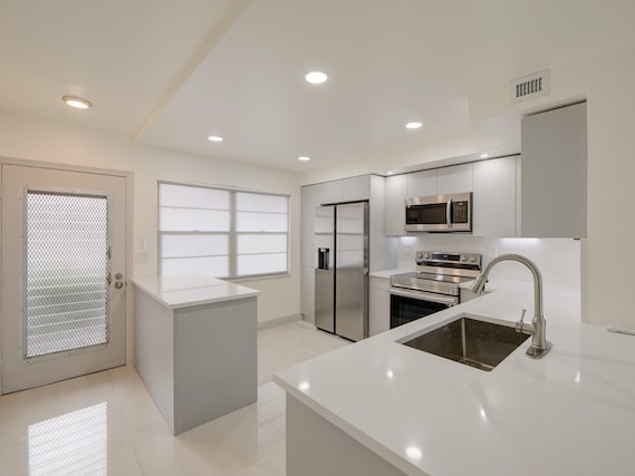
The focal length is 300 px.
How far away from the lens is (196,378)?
86.3 inches

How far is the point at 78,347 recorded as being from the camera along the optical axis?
2958mm

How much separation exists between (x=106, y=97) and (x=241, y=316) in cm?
201

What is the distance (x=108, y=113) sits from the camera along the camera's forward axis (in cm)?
263

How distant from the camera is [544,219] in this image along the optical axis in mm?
1886

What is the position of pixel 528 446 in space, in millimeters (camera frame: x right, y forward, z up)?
(488, 691, -483)

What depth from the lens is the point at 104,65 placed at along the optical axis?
1.91 metres

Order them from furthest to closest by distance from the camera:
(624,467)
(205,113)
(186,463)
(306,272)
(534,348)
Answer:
(306,272) → (205,113) → (186,463) → (534,348) → (624,467)

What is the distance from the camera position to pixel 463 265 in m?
3.46

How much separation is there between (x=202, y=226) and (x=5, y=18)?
2618 mm

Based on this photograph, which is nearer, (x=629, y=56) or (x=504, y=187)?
(x=629, y=56)

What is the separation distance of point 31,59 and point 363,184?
123 inches

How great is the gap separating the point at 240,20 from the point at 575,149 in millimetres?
1990

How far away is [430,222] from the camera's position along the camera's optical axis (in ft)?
11.4

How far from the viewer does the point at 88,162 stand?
118 inches

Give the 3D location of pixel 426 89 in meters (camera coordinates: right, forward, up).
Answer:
(0.76, 2.09, 1.03)

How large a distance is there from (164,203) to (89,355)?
1747 mm

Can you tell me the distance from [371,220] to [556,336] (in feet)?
8.15

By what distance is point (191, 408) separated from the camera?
7.11 ft

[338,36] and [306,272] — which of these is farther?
[306,272]

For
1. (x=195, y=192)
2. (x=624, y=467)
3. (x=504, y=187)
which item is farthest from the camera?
(x=195, y=192)

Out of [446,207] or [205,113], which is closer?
[205,113]

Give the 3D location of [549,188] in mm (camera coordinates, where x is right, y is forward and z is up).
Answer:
(1450, 1869, 306)
